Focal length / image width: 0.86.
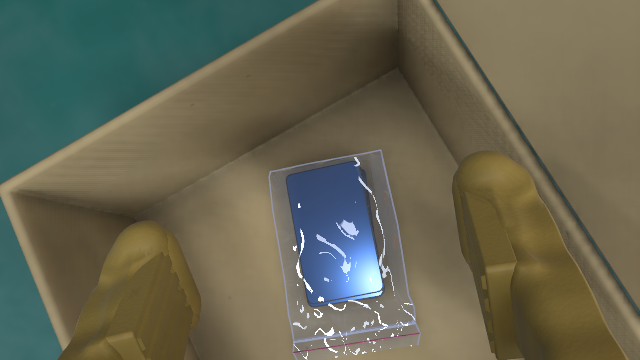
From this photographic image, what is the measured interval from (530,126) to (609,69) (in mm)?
27

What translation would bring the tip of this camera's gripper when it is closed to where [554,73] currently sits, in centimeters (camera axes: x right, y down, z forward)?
(6.0, -4.2, 0.6)

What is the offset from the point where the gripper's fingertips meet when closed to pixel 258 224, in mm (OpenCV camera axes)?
(-28, 5, 117)

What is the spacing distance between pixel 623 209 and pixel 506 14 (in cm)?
5.8

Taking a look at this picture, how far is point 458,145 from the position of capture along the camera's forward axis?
22.2cm

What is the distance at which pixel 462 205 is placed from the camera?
0.387ft

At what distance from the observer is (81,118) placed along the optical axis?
0.278 meters

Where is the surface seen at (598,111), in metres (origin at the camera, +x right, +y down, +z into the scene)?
(0.068, -0.017, 0.135)

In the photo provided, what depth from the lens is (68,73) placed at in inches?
11.14

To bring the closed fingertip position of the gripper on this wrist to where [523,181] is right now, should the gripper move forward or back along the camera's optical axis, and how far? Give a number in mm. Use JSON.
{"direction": "back", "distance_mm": 20}

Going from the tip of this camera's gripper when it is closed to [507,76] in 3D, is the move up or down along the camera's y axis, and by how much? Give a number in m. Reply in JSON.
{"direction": "up", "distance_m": 0.044}

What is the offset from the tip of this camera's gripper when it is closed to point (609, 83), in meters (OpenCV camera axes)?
(0.069, -0.038, -0.004)

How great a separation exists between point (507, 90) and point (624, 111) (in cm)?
3.2

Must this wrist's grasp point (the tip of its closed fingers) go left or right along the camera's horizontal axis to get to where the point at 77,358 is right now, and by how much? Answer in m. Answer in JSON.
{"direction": "left", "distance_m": 0.044}

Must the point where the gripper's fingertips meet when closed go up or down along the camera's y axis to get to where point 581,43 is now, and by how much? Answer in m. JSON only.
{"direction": "up", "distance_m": 0.048}

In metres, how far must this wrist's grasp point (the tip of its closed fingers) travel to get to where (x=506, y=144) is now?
0.066

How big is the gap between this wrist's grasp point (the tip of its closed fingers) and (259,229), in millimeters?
120

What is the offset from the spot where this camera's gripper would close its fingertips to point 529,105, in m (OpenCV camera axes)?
(0.057, -0.035, 0.015)

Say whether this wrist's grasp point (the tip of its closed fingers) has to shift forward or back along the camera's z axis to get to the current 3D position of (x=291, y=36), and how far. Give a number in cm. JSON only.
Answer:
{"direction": "forward", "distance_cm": 4.3}

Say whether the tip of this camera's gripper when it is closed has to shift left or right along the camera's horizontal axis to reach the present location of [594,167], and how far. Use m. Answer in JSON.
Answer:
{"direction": "right", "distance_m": 0.070}
